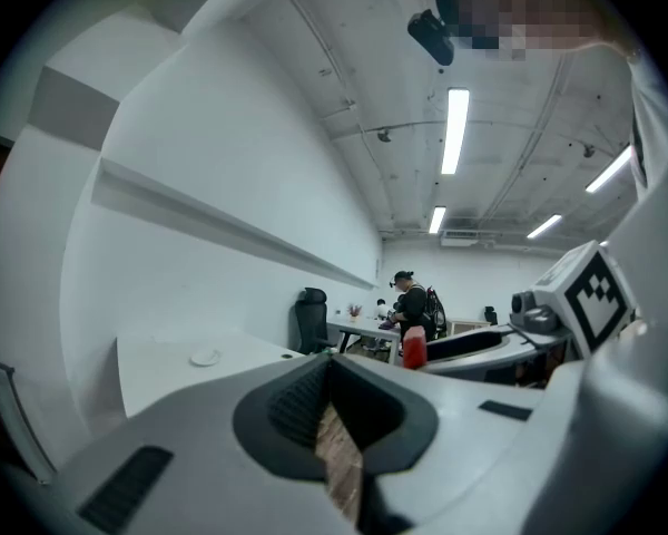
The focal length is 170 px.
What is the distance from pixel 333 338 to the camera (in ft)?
7.670

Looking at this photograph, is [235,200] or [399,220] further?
[399,220]

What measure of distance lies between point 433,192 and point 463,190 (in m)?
0.616

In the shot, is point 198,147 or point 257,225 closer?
point 198,147

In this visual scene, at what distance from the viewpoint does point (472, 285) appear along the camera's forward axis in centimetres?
389.6

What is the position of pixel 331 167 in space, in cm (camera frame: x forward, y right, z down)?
(191.3, -3.3, -123.8)

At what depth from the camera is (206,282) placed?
849mm

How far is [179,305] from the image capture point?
699 mm

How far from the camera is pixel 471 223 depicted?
143.50 inches

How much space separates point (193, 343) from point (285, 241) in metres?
0.909

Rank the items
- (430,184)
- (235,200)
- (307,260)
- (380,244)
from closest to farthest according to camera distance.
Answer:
(235,200) → (307,260) → (430,184) → (380,244)

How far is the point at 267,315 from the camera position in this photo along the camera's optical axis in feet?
4.238

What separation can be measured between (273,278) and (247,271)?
0.262m

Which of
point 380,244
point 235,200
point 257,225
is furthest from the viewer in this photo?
point 380,244

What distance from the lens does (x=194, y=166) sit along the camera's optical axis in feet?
1.983

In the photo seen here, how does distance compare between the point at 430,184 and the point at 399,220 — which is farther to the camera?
the point at 399,220

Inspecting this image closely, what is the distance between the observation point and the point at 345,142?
200.9 cm

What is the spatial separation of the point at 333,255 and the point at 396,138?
1.893 metres

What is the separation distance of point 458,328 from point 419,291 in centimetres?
323.1

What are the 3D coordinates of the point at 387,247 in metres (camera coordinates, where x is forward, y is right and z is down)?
(5.066, 1.676, -0.611)

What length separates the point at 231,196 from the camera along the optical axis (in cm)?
81.9

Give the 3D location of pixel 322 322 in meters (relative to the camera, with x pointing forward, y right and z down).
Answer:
(1.767, -0.127, 0.601)

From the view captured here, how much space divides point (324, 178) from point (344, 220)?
2.238 ft
